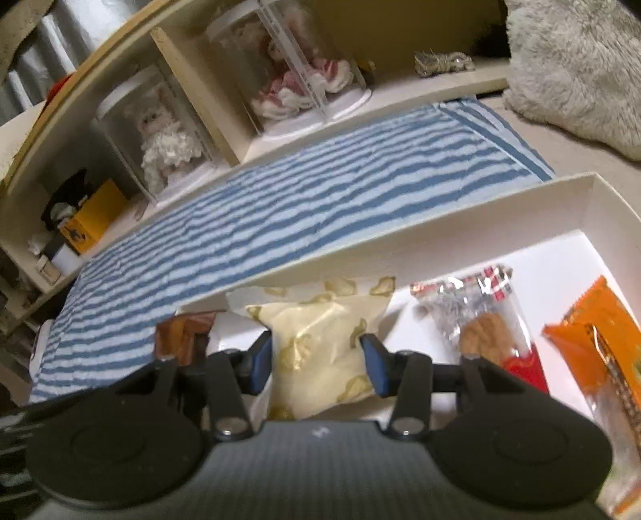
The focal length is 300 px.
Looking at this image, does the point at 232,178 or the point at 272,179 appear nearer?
the point at 272,179

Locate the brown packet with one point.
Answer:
[182,336]

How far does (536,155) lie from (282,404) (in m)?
0.301

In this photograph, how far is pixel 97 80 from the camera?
0.923 feet

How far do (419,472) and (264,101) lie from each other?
1.584 ft

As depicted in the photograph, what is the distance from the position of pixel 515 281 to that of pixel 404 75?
44.9cm

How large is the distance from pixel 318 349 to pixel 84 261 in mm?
658

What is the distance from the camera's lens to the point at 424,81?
0.382m

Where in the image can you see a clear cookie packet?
(481,340)

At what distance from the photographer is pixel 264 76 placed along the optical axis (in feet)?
1.336

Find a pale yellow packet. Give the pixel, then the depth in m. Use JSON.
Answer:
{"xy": [317, 332], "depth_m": 0.136}

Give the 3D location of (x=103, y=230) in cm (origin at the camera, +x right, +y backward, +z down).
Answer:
(-52.3, -57.5, -10.0)

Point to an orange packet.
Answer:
(601, 348)

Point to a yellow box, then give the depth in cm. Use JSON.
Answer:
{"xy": [92, 215], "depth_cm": 54.9}

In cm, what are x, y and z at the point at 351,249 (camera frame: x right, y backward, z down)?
(1.8, -17.6, -1.3)

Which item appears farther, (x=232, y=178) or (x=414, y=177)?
(x=232, y=178)

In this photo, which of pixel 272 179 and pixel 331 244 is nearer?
pixel 331 244

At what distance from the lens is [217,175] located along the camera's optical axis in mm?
417

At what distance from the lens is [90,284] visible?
1.303ft

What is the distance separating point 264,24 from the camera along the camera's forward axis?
28.1cm

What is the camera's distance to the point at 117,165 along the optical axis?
653 millimetres

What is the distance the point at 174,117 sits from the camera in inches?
15.32
